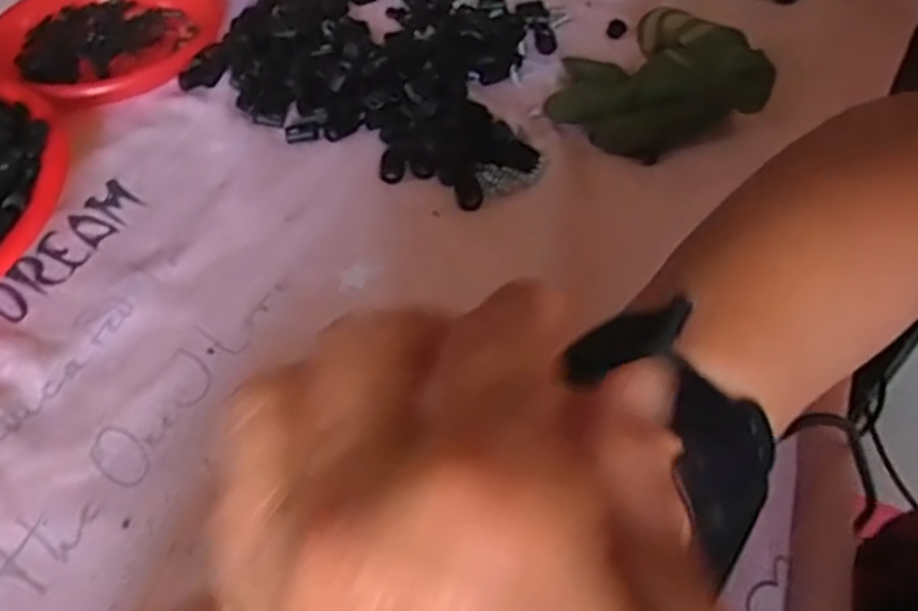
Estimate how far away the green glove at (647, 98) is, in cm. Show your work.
Edges: (552, 121), (740, 30)
Physical size ≈ 12.5 cm
Size in the image = √((740 − 552)² + (121 − 30)²) = 209 px
Focal length ≈ 810 px
Distance = focal length × physical size / size in the image = 810 × 12.5 / 209 = 48.4 cm
